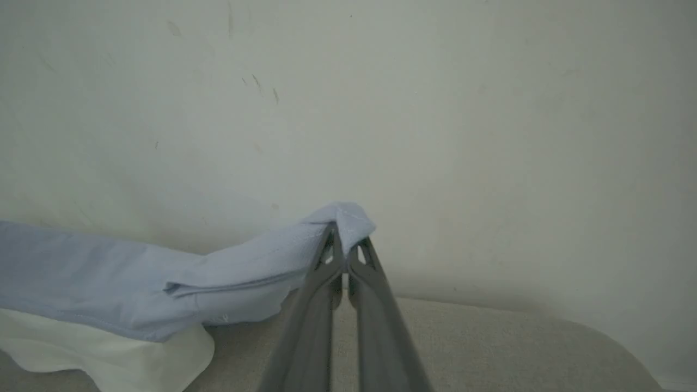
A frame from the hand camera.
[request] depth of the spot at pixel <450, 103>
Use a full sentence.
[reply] In camera coordinates, the spot at pixel <450, 103> has a depth of 10.4 inches.
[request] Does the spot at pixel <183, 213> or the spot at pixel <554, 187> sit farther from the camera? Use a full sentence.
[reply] Measured from the camera, the farther of the spot at pixel <183, 213> and the spot at pixel <554, 187> is the spot at pixel <183, 213>.
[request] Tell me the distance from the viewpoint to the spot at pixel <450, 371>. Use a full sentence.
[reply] From the viewpoint of this photo, the spot at pixel <450, 371> is 9.9 inches away.
